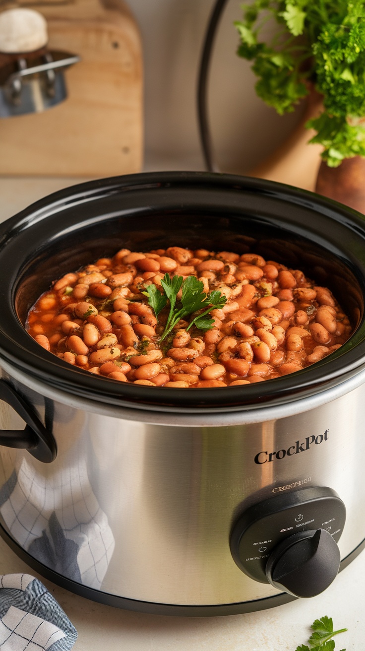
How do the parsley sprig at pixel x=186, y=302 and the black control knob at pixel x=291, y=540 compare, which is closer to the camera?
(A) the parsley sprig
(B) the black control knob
B
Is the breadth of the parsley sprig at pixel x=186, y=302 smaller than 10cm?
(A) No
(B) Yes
B
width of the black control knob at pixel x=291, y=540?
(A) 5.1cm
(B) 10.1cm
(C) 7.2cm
C
